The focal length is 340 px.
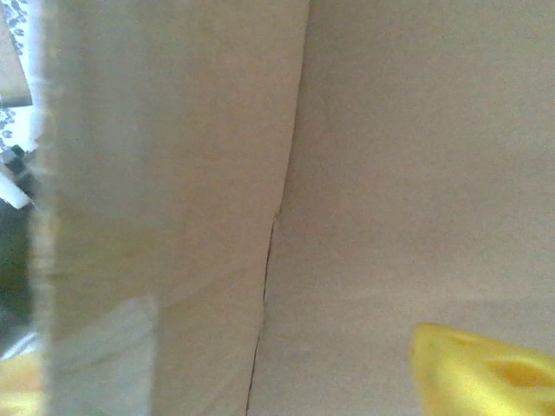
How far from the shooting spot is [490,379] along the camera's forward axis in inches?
2.56

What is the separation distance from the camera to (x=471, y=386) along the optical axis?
0.230 feet

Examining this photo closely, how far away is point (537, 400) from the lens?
5.7 centimetres

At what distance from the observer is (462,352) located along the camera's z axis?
75mm

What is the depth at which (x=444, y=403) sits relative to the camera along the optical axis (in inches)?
3.11

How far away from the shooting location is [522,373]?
71mm

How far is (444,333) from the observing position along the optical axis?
83 millimetres

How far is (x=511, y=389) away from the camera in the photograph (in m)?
0.061

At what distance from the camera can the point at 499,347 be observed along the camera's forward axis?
0.075 metres
